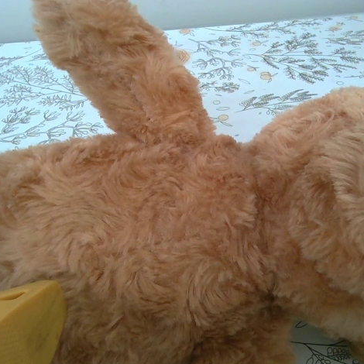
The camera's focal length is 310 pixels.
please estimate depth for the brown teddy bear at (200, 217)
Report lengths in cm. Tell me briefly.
It's about 9.8 cm away.
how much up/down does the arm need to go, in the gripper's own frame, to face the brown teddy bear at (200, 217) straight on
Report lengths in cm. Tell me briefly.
You need 2.0 cm up.
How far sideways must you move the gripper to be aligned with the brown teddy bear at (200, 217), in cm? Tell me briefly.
About 0.6 cm to the left.
